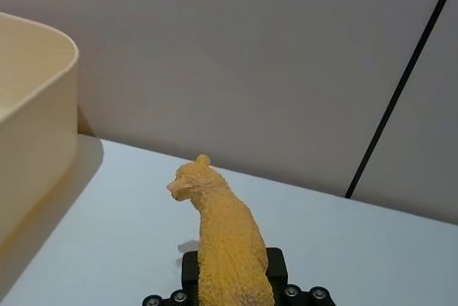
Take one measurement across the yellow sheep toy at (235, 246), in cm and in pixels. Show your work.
Physical size ≈ 2.7 cm
Edge pixels: (198, 257), (262, 240)
Size in the image = √((262 - 198)² + (257 - 240)²) = 66 px
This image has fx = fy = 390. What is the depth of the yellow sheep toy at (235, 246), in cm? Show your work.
Distance from the camera = focal length · physical size / size in the image = 390 · 2.7 / 66 = 16.0 cm
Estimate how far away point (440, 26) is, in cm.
23.7
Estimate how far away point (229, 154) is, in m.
0.31
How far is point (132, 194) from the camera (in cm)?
25.9
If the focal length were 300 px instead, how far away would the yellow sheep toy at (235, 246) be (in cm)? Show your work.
Distance from the camera = focal length · physical size / size in the image = 300 · 2.7 / 66 = 12.3 cm
